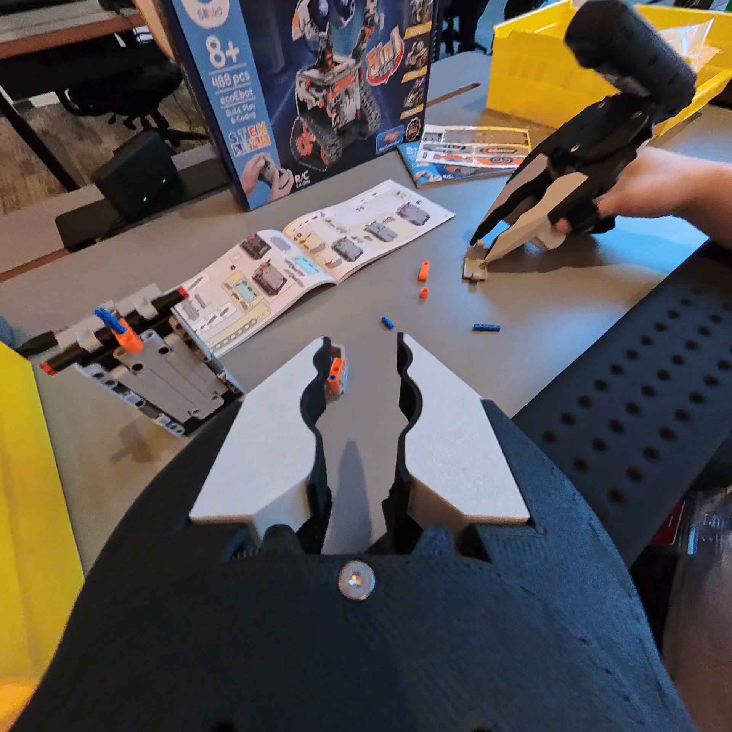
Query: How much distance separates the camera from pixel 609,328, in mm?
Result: That's 285 millimeters.
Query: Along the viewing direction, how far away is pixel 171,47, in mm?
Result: Around 308 millimeters.
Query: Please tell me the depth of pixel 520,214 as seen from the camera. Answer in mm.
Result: It's 335 millimeters away.
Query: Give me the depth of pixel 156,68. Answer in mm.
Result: Its depth is about 1629 millimeters.
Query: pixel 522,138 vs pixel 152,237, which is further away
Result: Pixel 522,138 is further away.
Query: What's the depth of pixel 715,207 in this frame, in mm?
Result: That's 274 millimeters.
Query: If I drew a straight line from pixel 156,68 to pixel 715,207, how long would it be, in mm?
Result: About 2432 millimeters apart.
